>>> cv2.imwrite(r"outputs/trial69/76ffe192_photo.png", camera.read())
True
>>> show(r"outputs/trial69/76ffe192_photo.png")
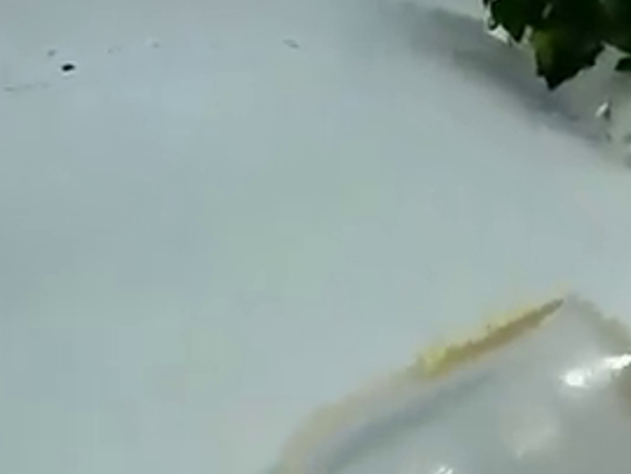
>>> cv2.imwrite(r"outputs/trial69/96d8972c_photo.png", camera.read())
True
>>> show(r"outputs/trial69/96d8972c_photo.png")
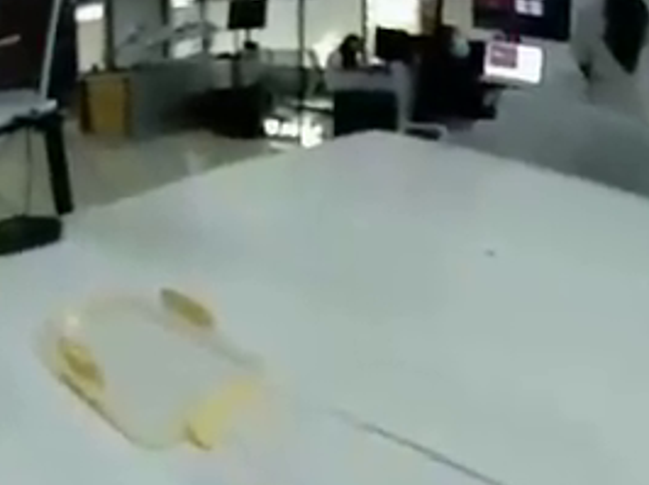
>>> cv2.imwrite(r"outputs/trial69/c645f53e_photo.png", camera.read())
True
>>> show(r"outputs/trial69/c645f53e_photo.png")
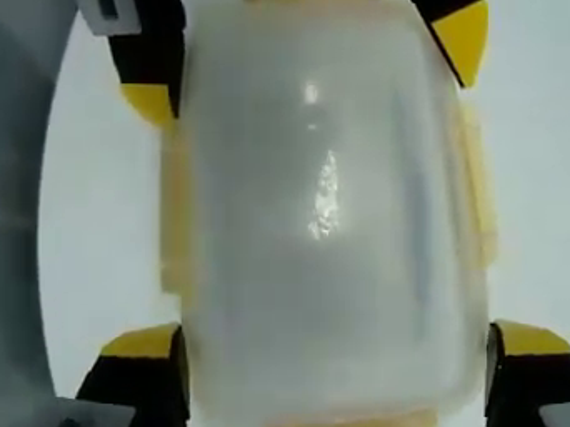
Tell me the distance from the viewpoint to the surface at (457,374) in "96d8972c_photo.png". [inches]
14.3
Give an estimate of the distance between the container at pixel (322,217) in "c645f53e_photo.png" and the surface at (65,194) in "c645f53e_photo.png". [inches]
6.6
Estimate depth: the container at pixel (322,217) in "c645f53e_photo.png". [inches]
6.3
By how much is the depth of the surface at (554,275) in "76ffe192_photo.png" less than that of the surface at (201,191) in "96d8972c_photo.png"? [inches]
17.2
